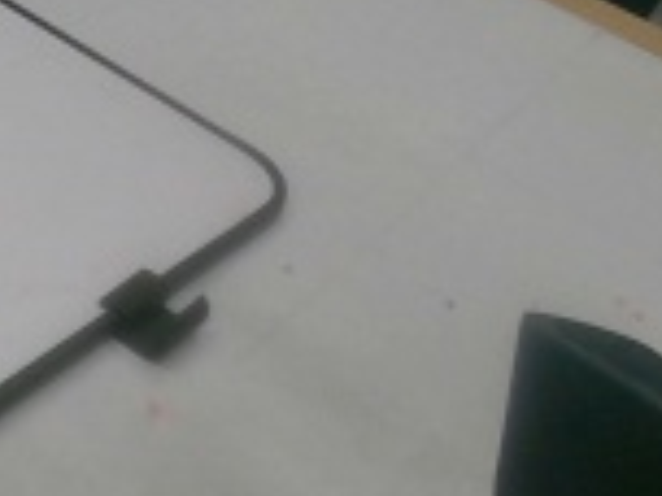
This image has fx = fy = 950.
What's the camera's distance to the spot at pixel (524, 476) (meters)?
0.102 meters
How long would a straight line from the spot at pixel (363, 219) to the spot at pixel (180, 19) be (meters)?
0.107 meters
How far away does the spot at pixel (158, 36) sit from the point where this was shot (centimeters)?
30.9 centimeters
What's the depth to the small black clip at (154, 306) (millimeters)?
203 millimeters
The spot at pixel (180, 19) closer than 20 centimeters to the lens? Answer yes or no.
No
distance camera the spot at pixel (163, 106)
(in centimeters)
27.1 centimeters
